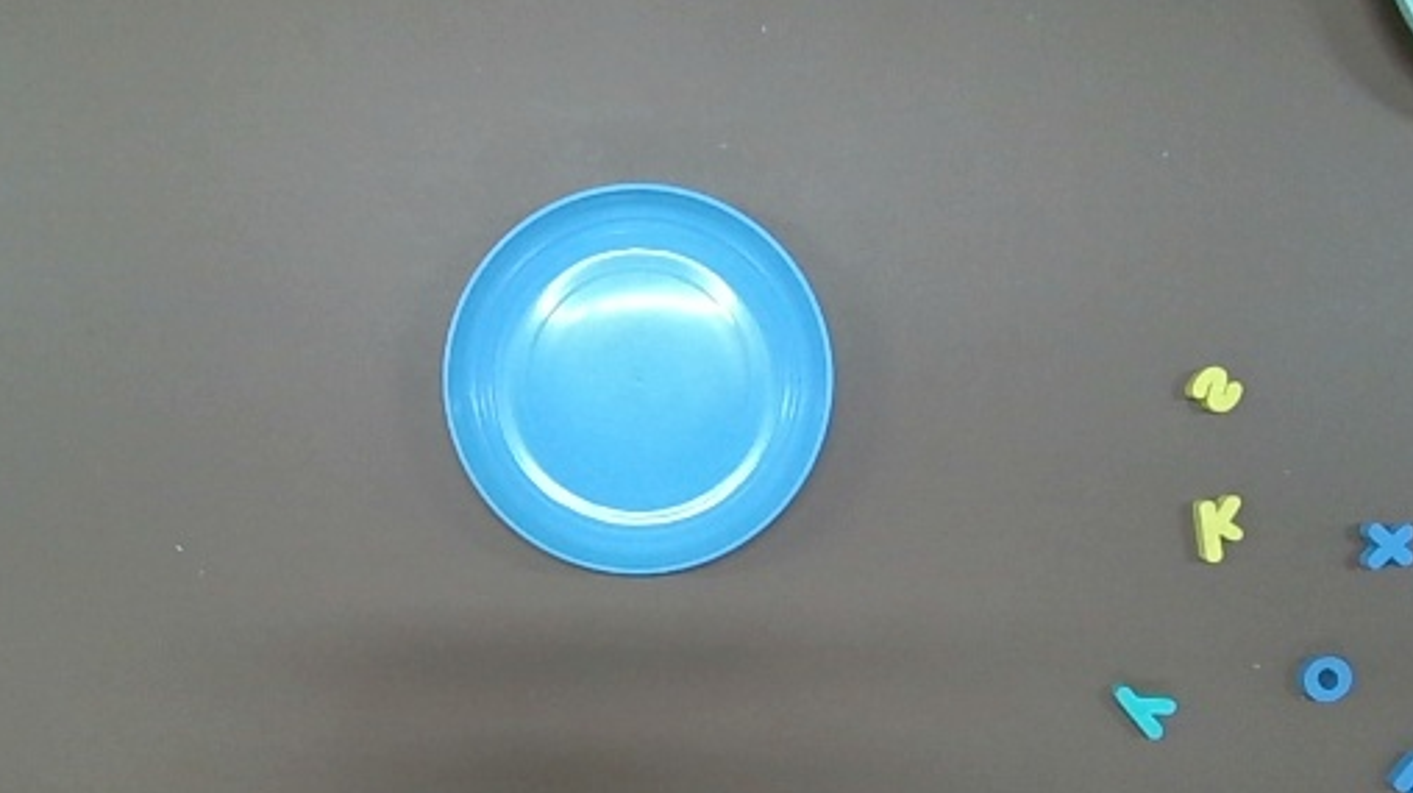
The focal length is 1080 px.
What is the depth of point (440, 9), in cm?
56.1
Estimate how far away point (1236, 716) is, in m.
0.575
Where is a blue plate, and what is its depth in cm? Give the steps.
Pixel: (638, 357)
Opposite edges: (443, 378), (833, 378)
Apparent size = 833 - 443 = 390 px
Real size ≈ 19.8 cm
Depth = focal length * real size / apparent size = 1080 * 19.8 / 390 = 54.8 cm
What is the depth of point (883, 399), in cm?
56.9
